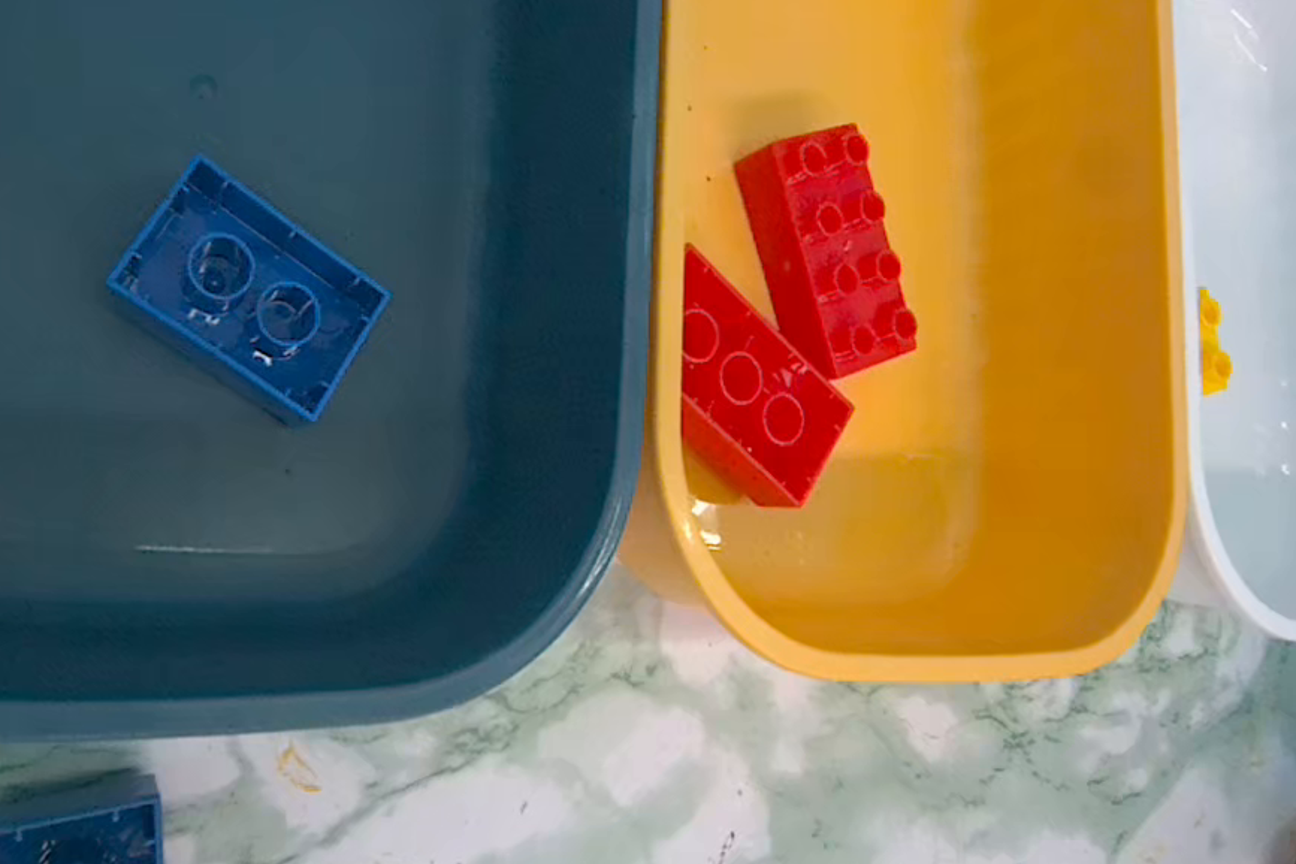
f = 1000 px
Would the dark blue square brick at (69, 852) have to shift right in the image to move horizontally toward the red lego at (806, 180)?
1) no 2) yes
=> 2) yes
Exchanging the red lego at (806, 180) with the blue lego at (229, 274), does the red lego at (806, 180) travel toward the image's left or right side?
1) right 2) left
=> 2) left
